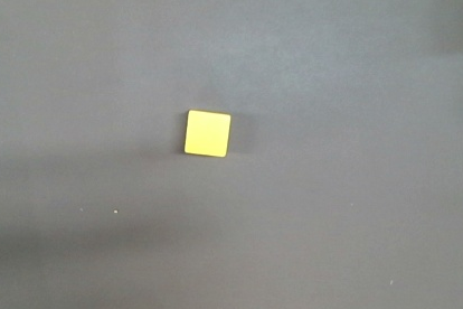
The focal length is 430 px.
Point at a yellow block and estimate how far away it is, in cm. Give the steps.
Position in the image: (208, 128)
Opposite edges: (205, 155), (210, 112)
Span in pixels = √((210 − 205)² + (155 − 112)²) = 43 px
Actual span ≈ 5.0 cm
Depth = focal length × actual span ÷ span in pixels = 430 × 5.0 ÷ 43 = 50.0 cm
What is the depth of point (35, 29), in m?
0.523
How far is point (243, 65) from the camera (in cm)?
53.5
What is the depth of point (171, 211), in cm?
57.5
